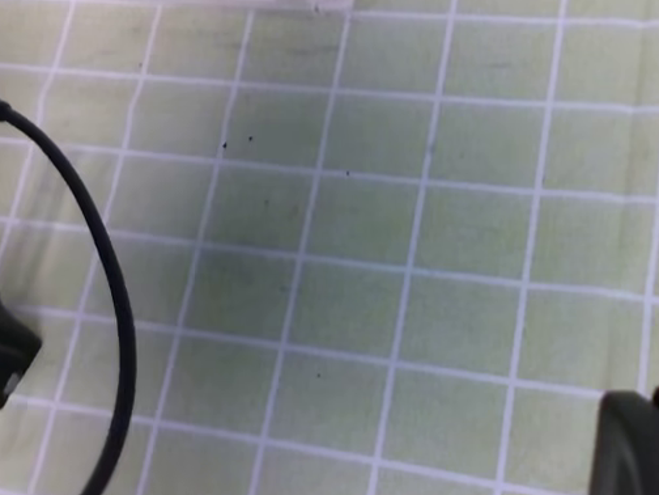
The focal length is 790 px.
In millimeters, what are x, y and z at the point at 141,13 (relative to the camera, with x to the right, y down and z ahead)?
(-89, -110, 388)

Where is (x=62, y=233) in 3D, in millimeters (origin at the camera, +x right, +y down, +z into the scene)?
(-120, -6, 362)

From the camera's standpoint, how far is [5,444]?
339 mm

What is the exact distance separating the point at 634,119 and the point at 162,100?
20.6cm

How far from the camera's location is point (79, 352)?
344mm

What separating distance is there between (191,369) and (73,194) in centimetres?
10.1

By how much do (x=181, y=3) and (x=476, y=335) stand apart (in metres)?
0.209

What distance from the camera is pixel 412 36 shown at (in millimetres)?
354

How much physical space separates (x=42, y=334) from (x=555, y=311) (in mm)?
217

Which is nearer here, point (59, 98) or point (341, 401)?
point (341, 401)

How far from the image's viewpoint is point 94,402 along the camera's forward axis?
336 millimetres

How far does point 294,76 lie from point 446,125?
73mm

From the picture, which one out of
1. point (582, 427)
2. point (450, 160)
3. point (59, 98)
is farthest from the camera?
point (59, 98)

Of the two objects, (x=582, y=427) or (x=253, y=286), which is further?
(x=253, y=286)

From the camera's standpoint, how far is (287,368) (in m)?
0.323

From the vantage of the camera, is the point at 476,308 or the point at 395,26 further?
the point at 395,26

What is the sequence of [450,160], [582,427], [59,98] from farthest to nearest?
[59,98]
[450,160]
[582,427]

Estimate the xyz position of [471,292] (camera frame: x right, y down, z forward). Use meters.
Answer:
(0.057, 0.018, 0.315)

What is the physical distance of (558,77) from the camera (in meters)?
0.334

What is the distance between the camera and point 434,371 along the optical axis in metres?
0.310

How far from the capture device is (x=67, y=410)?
0.338 metres

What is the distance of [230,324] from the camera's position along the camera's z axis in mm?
334

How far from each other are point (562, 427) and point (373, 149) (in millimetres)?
137
